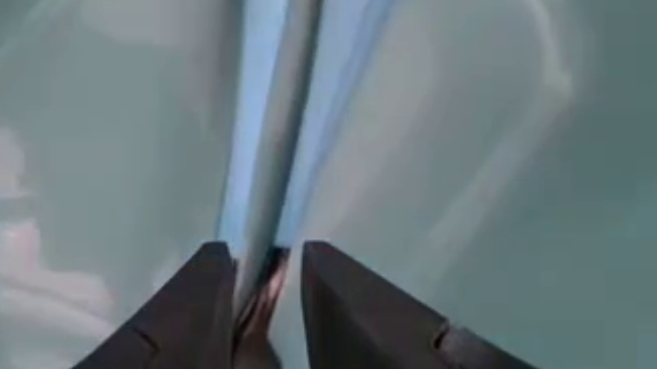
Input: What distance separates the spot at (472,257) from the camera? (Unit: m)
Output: 0.171
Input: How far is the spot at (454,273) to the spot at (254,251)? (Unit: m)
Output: 0.052
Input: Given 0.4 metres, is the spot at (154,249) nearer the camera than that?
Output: Yep.
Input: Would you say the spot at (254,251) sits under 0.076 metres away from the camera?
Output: Nope.
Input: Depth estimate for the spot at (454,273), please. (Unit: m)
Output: 0.171
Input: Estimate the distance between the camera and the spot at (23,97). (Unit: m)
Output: 0.135
